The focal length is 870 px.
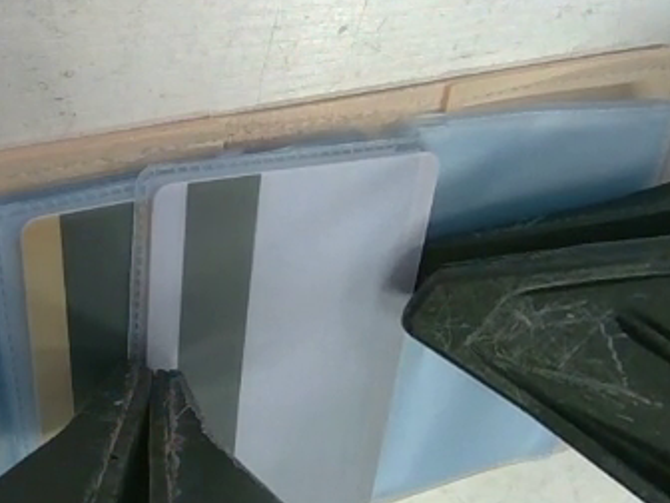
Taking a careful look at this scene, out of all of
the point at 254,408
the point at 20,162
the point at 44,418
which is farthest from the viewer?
the point at 254,408

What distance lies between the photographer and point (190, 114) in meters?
0.138

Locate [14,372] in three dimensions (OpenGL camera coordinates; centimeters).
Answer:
(-5.4, -2.0, -13.9)

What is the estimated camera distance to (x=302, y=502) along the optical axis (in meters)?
0.190

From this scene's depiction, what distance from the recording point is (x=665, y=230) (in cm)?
17.1

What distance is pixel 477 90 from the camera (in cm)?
16.7

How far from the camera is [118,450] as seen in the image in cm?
9.7

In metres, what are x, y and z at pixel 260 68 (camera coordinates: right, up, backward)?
(-0.013, 0.029, -0.141)

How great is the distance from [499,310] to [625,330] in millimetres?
21

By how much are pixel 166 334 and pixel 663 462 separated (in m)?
0.091

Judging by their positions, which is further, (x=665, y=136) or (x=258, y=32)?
(x=665, y=136)

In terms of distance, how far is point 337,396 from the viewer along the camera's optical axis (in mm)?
179

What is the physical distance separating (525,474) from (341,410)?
0.088 metres

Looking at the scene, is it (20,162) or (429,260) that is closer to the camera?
(20,162)

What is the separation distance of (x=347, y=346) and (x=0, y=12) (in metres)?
0.092

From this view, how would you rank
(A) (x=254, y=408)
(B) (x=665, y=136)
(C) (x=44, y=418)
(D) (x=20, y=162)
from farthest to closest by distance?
(B) (x=665, y=136)
(A) (x=254, y=408)
(C) (x=44, y=418)
(D) (x=20, y=162)

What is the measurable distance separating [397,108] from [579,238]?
0.141ft

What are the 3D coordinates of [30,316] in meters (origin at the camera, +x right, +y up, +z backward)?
(-0.050, -0.011, -0.135)

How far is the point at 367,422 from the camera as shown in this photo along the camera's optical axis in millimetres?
188

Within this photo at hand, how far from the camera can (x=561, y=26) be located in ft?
0.563

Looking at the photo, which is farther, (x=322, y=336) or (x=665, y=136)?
(x=665, y=136)

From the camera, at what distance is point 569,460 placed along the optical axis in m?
0.255

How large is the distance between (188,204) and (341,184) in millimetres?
29
